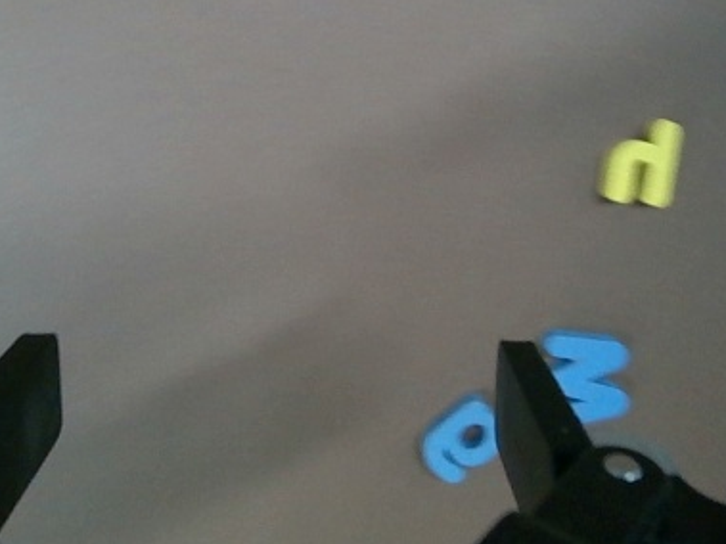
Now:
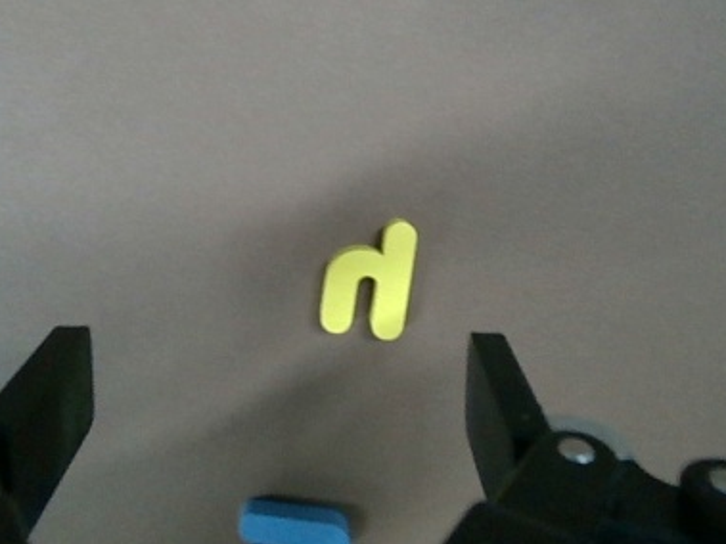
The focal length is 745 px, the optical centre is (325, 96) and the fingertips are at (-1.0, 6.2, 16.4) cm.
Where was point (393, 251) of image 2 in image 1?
[658, 141]
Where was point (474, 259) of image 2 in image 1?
[712, 147]
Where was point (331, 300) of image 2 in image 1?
[612, 177]
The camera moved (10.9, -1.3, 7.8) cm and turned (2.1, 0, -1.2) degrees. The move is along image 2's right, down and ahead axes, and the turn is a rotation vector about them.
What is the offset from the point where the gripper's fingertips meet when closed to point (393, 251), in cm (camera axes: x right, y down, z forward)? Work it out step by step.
Same point in image 1: (658, 141)
Lens distortion: small
With the camera's turn undone = (658, 141) rotated by (-2.1, 0, 1.2) degrees = (658, 175)
Disparity in x = 658 - 393 = 265 px
Pixels from centre = 658 - 325 = 333 px
Depth = (focal length * move right - pixels from centre * move ahead) / disparity = (745 * 10.9 - 333 * 7.8) / 265 = (8120.5 - 2597.4) / 265 = 5523.1 / 265 = 20.8 cm
Right of the camera = (x - centre x) * depth / focal length = (393 - 325) * 20.8 / 745 = 1.9 cm
Down from the camera = (y - centre y) * depth / focal length = (251 - 96) * 20.8 / 745 = 4.3 cm
From the fingertips = (right, down, depth) - fingertips = (1.9, 4.3, 20.8) - (-1.0, 6.2, 16.4) = (2.9, -1.9, 4.4) cm
Between the fingers? no
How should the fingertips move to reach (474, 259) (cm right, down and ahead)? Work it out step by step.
Same point in image 1: (712, 147)
Lens distortion: small
With the camera's turn undone = (712, 147) rotated by (-2.1, 0, 1.2) degrees = (712, 183)
Disparity in x = 712 - 474 = 238 px
Pixels from centre = 712 - 325 = 387 px
Depth = (focal length * move right - pixels from centre * move ahead) / disparity = (745 * 10.9 - 387 * 7.8) / 238 = (8120.5 - 3018.6) / 238 = 5101.9 / 238 = 21.4 cm
Right of the camera = (x - centre x) * depth / focal length = (474 - 325) * 21.4 / 745 = 4.3 cm
Down from the camera = (y - centre y) * depth / focal length = (259 - 96) * 21.4 / 745 = 4.7 cm
From the fingertips = (right, down, depth) - fingertips = (4.3, 4.7, 21.4) - (-1.0, 6.2, 16.4) = (5.3, -1.5, 5.0) cm
Between the fingers? no
